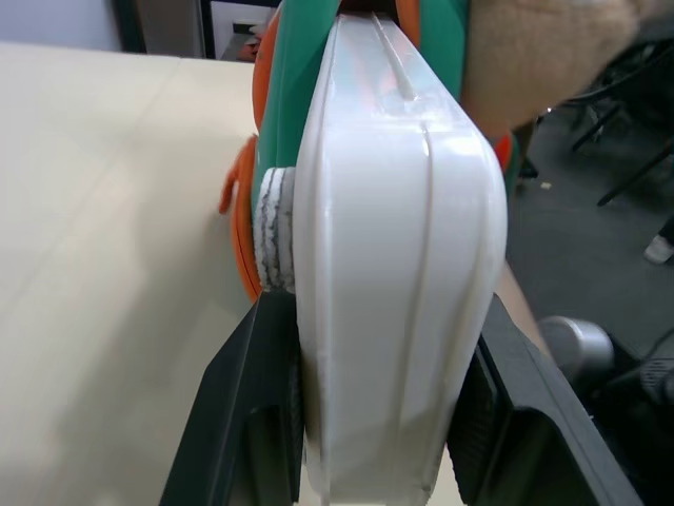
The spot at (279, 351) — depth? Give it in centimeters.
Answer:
Approximately 6.3 centimeters.
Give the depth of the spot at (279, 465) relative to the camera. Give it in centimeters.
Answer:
Estimated at 6.1 centimeters.
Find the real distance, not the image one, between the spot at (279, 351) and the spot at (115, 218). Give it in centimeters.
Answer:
About 34.8 centimeters.
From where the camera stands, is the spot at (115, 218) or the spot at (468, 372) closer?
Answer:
The spot at (468, 372), I think.
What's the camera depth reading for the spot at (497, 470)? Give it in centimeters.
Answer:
Depth: 6.0 centimeters.
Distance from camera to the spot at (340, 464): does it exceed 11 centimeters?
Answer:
Nope
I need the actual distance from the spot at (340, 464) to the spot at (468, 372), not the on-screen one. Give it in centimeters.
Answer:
Roughly 2.7 centimeters in a straight line.
